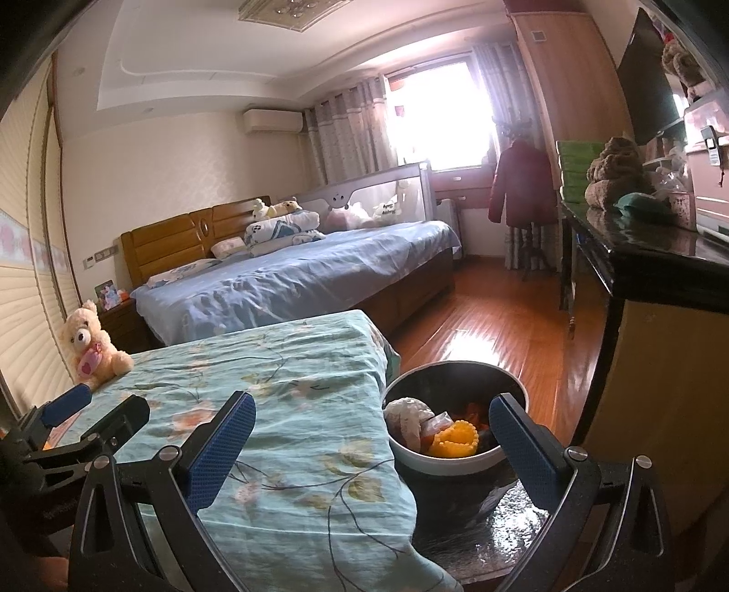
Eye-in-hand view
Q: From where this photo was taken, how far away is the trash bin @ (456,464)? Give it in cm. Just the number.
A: 25
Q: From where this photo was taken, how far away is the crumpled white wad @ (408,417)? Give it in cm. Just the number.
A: 33
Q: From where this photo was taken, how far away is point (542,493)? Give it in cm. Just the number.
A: 6
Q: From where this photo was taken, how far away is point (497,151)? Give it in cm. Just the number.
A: 201
